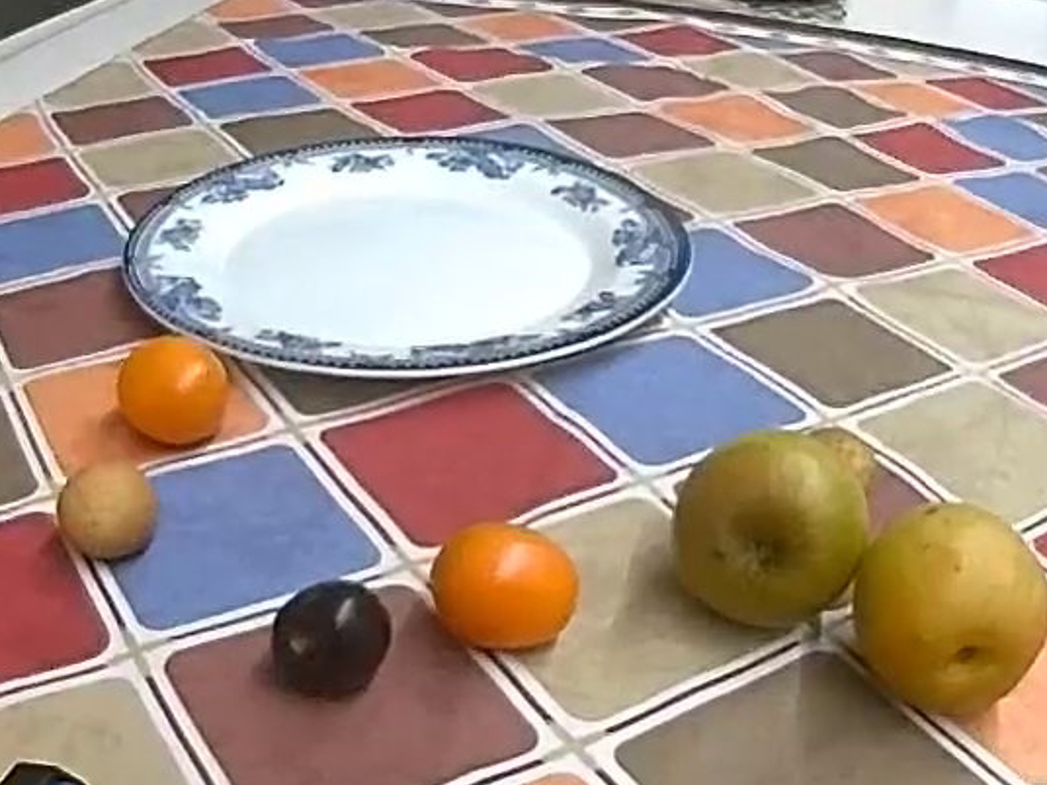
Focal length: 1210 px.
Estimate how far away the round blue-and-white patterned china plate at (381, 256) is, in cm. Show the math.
True size ≈ 21.7 cm
Opposite edges: (126, 271), (688, 244)
Apparent size = √((688 - 126)² + (271 - 244)²) = 563 px
Depth = focal length · true size / apparent size = 1210 · 21.7 / 563 = 46.6 cm
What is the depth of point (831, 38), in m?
0.868
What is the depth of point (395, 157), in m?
0.542
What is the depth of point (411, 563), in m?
0.318
